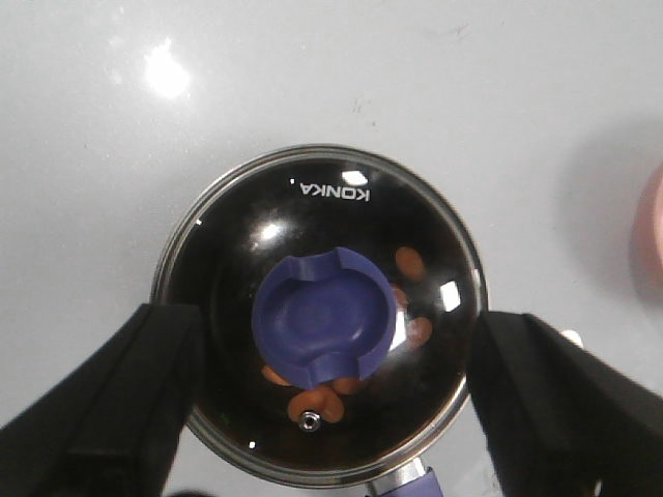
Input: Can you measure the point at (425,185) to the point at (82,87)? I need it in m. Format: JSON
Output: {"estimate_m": 0.251}
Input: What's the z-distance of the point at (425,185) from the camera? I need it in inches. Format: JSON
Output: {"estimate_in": 10.4}
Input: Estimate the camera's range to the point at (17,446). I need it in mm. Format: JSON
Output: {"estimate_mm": 66}
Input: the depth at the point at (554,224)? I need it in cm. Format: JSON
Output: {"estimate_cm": 35.7}
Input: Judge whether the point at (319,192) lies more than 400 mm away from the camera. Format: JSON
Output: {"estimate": false}
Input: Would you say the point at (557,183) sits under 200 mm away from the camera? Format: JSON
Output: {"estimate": false}
